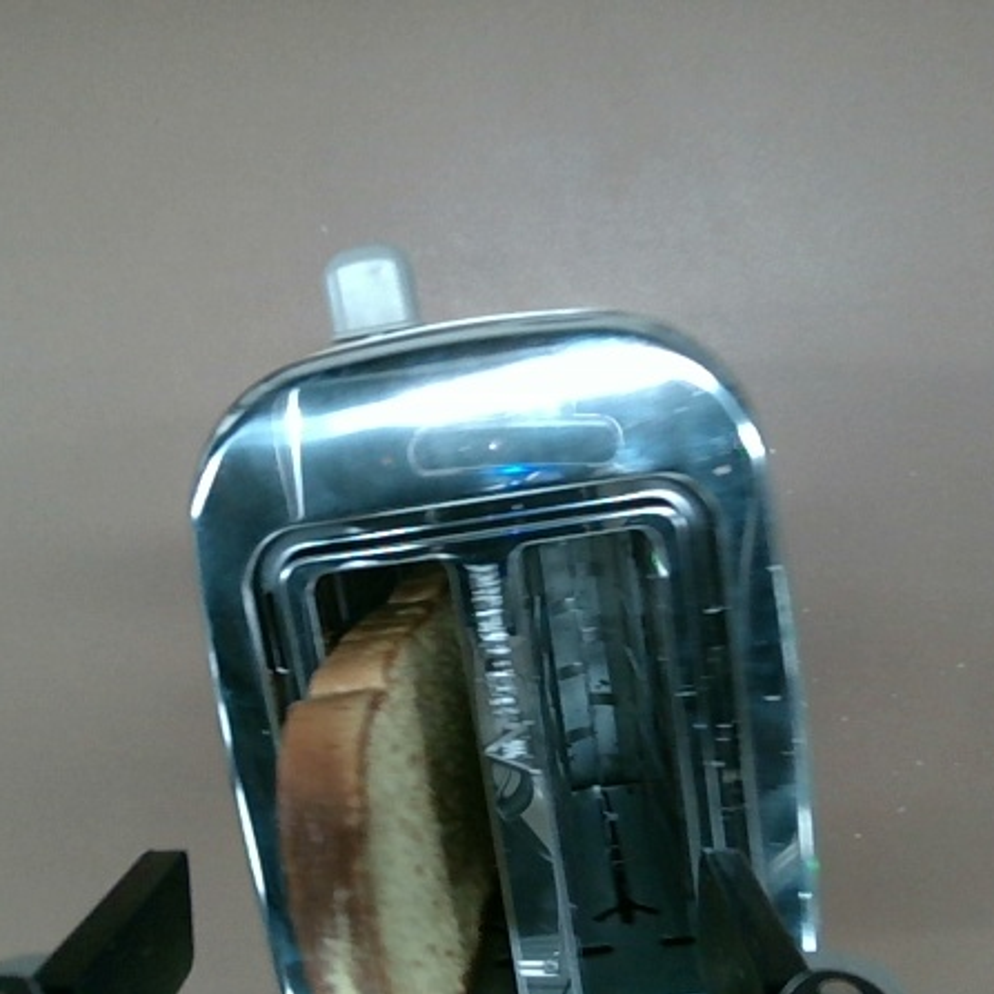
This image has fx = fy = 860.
Packing a shelf left to right in the order shown in the photo, does the toaster at (x=565, y=461) go in after or before the bread slice at (x=388, y=855)? Answer: after
With a gradient filter shading the upper part of the frame, which of the toaster at (x=565, y=461) or the bread slice at (x=388, y=855) receives heavier shading? Answer: the toaster
Along the camera's left-right direction, which way would the toaster at (x=565, y=461) have to move to get closer to the bread slice at (x=388, y=855): right or left? Answer: left
In top-left-origin pixel coordinates, is the y of the toaster at (x=565, y=461) minus the y of the bread slice at (x=388, y=855) negative or positive? Answer: negative
